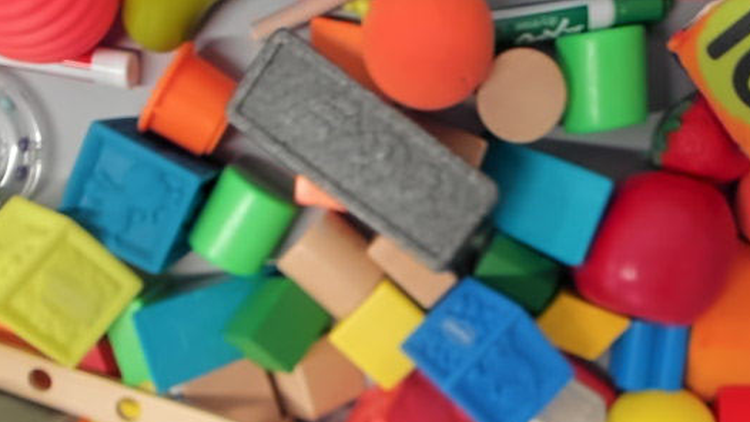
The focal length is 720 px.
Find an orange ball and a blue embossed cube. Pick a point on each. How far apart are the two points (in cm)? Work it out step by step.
Orange ball: at (427, 36), depth ≈ 31.2 cm
Blue embossed cube: at (488, 354), depth ≈ 34.7 cm
Gap in the image plane ≈ 14.1 cm
Depth gap = 34.7 - 31.2 = 3.5 cm
Straight-line distance = √(gap in the image plane² + depth gap²) = √(14.1² + 3.5²) = 14.5 cm
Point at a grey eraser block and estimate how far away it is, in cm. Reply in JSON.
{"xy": [361, 144], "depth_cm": 34.2}
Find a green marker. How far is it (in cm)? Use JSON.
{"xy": [572, 13], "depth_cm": 36.0}
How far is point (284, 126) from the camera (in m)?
0.34
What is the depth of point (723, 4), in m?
0.31
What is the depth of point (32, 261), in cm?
35.2
